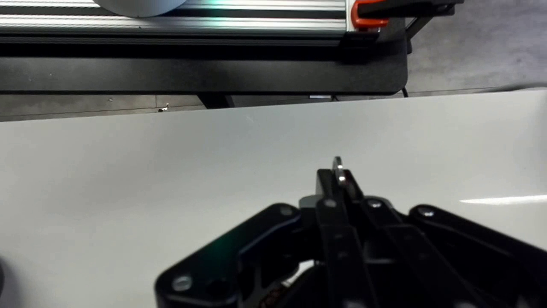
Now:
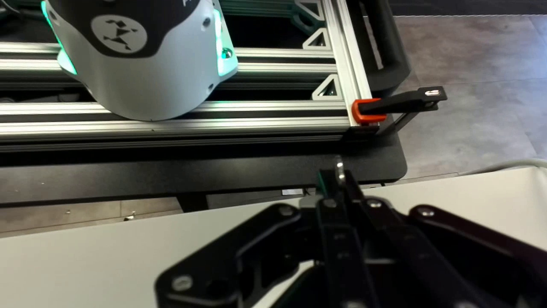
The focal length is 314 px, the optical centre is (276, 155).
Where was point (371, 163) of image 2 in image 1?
[368, 73]
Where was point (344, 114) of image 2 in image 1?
[342, 16]
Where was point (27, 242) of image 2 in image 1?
[39, 126]
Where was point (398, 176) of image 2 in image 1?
[395, 89]
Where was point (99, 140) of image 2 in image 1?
[94, 35]
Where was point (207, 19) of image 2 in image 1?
out of view
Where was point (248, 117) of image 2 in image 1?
[237, 16]
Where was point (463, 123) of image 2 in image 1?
[534, 28]
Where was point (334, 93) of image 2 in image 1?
out of view
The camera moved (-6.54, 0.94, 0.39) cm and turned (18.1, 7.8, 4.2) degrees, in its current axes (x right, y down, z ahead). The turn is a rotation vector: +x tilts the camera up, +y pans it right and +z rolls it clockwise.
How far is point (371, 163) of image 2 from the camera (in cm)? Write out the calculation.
Match in image 1: (368, 73)
Lens distortion: small
Corrected for the turn = (368, 73) rotated by (-18.1, -7.8, -4.2) degrees = (318, 170)
Disparity in x = 318 - 371 = -53 px
Pixels from centre = 318 - 276 = 42 px
Depth = (focal length · move right - pixels from centre · move ahead) / disparity = (314 · (-6.54) - 42 · 0.39) / (-53) = (-2053.56 - 16.38) / (-53) = -2069.94 / (-53) = 39.1 cm
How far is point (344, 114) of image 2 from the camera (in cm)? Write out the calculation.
Match in image 1: (342, 16)
Lens distortion: small
Corrected for the turn = (342, 16) rotated by (-18.1, -7.8, -4.2) degrees = (289, 122)
Disparity in x = 289 - 344 = -55 px
Pixels from centre = 289 - 276 = 13 px
Depth = (focal length · move right - pixels from centre · move ahead) / disparity = (314 · (-6.54) - 13 · 0.39) / (-55) = (-2053.56 - 5.07) / (-55) = -2058.63 / (-55) = 37.4 cm
